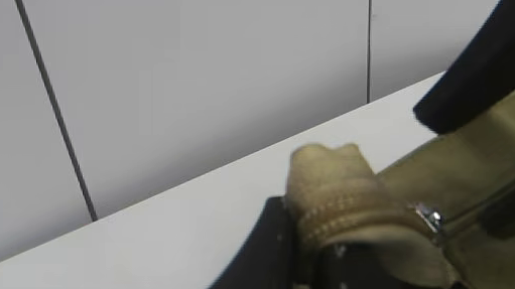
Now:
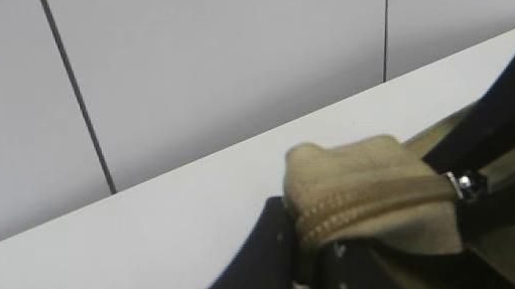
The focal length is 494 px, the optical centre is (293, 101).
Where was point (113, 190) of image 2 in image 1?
[94, 217]
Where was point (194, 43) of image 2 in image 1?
[178, 66]
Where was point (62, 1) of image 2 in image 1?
[45, 25]
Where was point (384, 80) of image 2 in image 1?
[368, 101]
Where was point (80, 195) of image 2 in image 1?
[61, 223]
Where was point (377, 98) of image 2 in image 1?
[362, 119]
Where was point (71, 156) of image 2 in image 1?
[52, 183]
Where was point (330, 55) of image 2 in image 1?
[314, 77]
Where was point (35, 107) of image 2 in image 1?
[16, 133]
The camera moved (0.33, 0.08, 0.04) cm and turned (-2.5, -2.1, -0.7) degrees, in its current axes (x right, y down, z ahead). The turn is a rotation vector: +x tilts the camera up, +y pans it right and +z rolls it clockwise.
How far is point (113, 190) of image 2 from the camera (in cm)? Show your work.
Match in image 1: (94, 217)
Lens distortion: small
Without the rotation = (94, 217) rotated by (2.5, 2.1, 0.7) degrees = (115, 191)
Shift in x = 115 − 113 = 2 px, too small to triangulate
Depth ≈ 50.3 cm
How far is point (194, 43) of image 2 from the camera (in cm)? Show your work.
Match in image 1: (178, 66)
Lens distortion: small
Without the rotation = (178, 66) rotated by (2.5, 2.1, 0.7) degrees = (197, 43)
Shift in x = 197 − 194 = 3 px, too small to triangulate
Depth ≈ 48.6 cm
